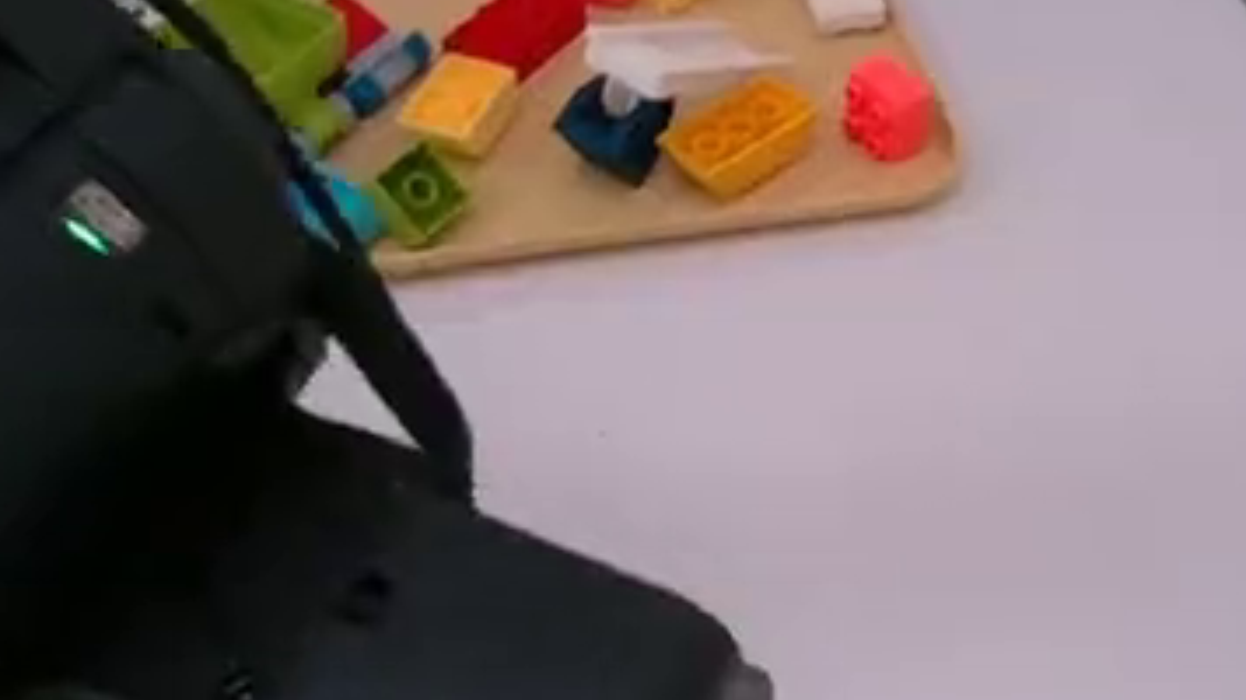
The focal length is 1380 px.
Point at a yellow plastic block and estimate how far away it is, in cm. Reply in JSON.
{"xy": [750, 134], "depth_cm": 56.7}
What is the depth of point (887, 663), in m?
0.446
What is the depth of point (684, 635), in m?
0.174
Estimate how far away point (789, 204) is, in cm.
57.1
